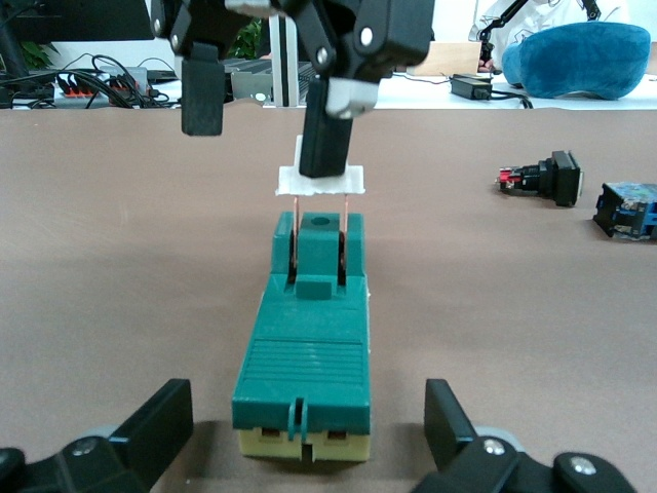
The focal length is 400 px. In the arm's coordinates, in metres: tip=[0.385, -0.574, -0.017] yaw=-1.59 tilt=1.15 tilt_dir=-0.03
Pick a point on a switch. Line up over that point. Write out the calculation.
Switch: pixel (303, 348)
Spot straight below the gripper: (306, 401)
Gap right in the picture ≈ 0.000 m
Gap up in the picture ≈ -0.008 m, after correcting for the viewing angle (in raw pixels, the point is above the landing spot)
Picture right, in the arm's axes = (cos(yaw), sin(yaw)) = (cos(-1.59), sin(-1.59)) = (-0.019, -1.000)
Picture up, in the arm's axes = (-sin(yaw), cos(yaw)) = (1.000, -0.019)
Move = gap right * picture right + gap up * picture up = 0.000 * (-0.019, -1.000) + (-0.008) * (1.000, -0.019) = (-0.008, 0.000) m
Goal = tip + move = (0.385, -0.574) + (-0.008, 0.000) = (0.377, -0.574) m
Length of the move = sqrt((-0.008)^2 + 0.000^2) = 0.008 m
Lined up to begin with (within 0.02 m)? 0.008 < 0.02, so yes
